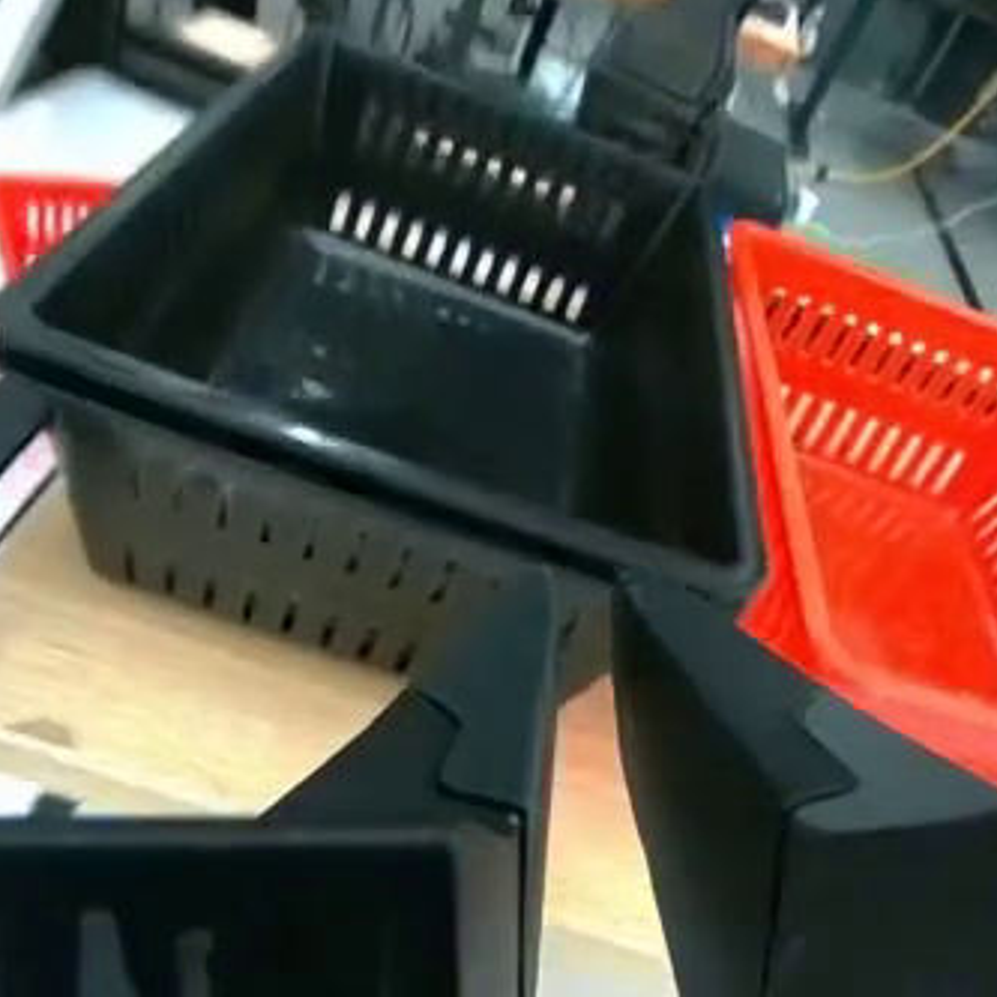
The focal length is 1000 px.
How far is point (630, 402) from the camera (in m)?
0.24
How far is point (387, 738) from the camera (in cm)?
6.9
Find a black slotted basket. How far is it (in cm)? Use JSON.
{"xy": [369, 339], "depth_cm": 25.5}
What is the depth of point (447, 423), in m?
0.24
